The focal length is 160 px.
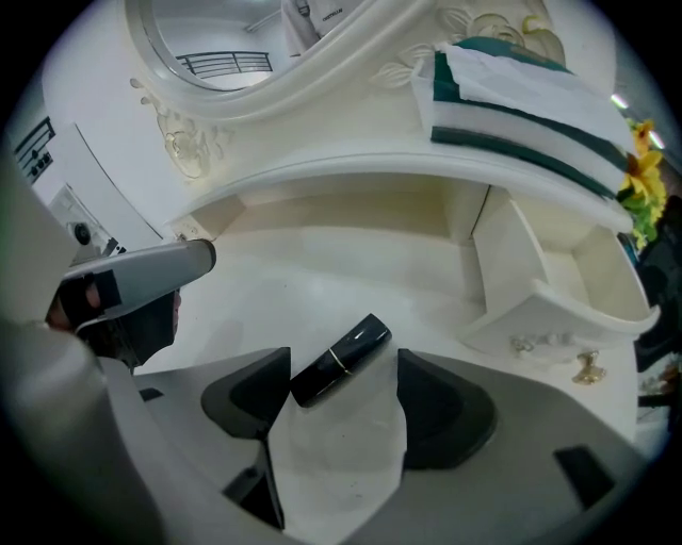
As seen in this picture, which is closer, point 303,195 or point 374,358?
point 374,358

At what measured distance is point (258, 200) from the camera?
0.946 ft

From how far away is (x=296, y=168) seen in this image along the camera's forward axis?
4.27 inches

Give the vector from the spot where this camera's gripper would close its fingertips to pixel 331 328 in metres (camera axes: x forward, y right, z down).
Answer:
(0.020, -0.002, -0.007)

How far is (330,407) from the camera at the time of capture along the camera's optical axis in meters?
0.094

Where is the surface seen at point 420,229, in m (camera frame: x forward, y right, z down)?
(0.160, 0.083, -0.046)

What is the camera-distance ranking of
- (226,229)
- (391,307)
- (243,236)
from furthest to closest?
(226,229) > (243,236) > (391,307)

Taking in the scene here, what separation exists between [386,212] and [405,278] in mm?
93

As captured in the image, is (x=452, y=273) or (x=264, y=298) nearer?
(x=452, y=273)

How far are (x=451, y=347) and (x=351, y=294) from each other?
0.090 m

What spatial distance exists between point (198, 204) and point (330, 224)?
186 mm

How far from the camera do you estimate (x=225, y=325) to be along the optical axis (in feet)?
0.503

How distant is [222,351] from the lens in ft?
0.446

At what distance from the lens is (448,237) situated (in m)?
0.145

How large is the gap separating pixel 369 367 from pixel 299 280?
10.4 centimetres

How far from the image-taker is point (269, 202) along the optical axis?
0.284 m

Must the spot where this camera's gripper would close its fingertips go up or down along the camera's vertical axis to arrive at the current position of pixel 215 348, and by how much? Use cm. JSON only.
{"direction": "down", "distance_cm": 3.1}

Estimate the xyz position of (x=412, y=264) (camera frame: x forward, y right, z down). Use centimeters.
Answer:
(14.0, 6.4, -0.7)

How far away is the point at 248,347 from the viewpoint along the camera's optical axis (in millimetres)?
133

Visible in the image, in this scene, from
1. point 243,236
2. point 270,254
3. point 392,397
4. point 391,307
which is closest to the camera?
point 392,397

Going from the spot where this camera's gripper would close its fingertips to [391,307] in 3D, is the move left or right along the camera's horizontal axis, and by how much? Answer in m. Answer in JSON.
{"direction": "right", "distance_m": 0.046}

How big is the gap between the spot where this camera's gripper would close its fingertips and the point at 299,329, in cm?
4.0

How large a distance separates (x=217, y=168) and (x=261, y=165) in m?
0.214

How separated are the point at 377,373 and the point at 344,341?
1.30 inches

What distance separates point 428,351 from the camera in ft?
0.328

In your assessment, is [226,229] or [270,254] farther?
[226,229]

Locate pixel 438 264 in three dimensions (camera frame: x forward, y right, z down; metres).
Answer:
(0.133, 0.087, -0.007)
